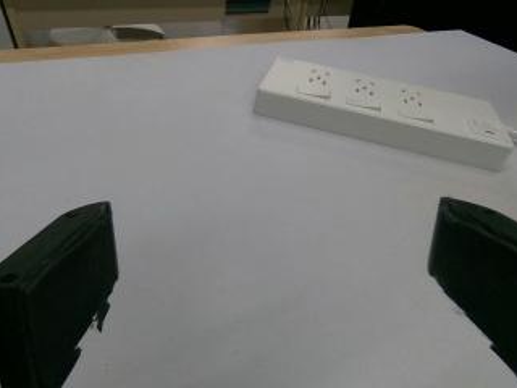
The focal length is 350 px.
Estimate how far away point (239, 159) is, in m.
0.27
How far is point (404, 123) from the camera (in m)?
0.29
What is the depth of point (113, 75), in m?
0.36
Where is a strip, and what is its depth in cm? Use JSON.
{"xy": [380, 110], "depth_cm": 29.9}
